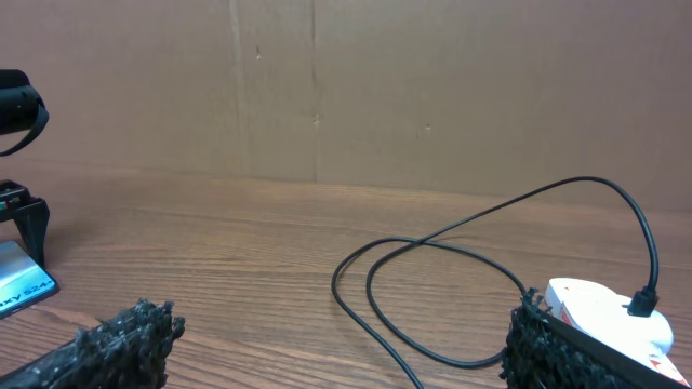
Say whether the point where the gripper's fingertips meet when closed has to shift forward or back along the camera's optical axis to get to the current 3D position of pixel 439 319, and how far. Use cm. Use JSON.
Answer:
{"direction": "forward", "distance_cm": 25.2}

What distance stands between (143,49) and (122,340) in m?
0.701

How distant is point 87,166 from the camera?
74.2cm

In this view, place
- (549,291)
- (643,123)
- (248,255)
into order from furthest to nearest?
(643,123), (248,255), (549,291)

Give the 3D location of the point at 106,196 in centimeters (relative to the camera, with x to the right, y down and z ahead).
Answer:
(-41.5, 0.6, 61.1)

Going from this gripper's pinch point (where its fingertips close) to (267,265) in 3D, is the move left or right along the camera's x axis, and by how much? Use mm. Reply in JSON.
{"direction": "left", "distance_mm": 92}

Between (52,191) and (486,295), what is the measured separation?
731 mm

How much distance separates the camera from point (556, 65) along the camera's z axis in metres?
0.510

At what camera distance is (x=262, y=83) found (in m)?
0.614

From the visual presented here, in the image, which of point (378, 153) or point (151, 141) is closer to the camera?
point (378, 153)

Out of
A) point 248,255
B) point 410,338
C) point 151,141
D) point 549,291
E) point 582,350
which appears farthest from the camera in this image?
point 151,141

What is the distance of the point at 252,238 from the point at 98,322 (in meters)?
0.194

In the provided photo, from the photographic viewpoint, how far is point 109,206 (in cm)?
57.2

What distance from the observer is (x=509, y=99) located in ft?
1.779

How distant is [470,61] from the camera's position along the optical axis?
1.748 feet

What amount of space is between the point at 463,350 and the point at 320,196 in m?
0.356

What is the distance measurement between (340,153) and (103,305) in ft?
1.348

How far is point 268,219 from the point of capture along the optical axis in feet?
1.745

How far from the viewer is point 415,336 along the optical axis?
0.328 m

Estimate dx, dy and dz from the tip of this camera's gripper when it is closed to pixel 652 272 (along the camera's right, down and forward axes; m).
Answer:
(0.236, 0.026, 0.170)

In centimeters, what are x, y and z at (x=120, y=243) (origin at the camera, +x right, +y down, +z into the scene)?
(-30.2, 6.9, 47.4)

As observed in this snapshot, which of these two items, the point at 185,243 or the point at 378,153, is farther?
the point at 378,153

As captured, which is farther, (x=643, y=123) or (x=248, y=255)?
(x=643, y=123)

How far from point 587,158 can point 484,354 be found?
0.411m

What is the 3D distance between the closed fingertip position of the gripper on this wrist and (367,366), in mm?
234

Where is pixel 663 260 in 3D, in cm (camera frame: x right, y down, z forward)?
(40.0, 8.5, 43.4)

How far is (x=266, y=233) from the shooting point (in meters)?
0.496
